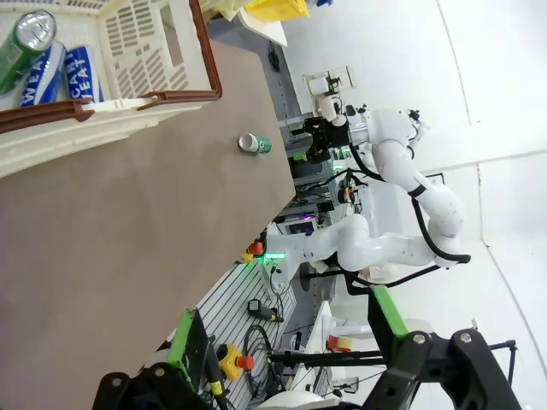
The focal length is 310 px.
[request] depth of pixel 152,216
No need to be exact. Don't use digits.
[reply] five hundred twenty-four millimetres
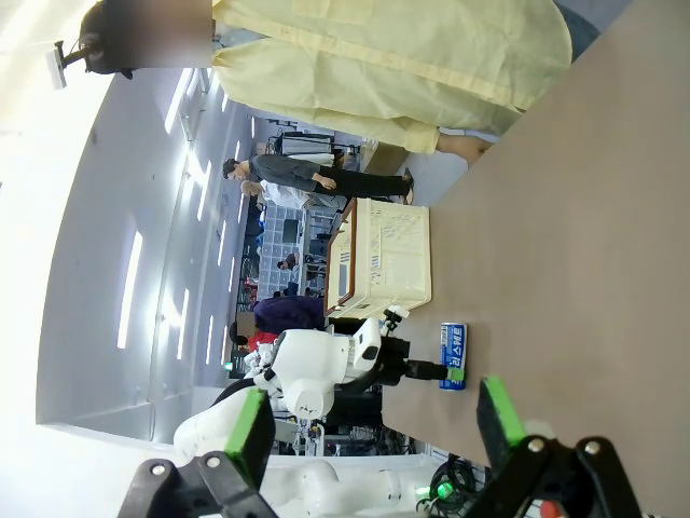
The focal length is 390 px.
[request] depth of pixel 598,172
No need to be exact. Don't use digits.
[reply] four hundred twelve millimetres
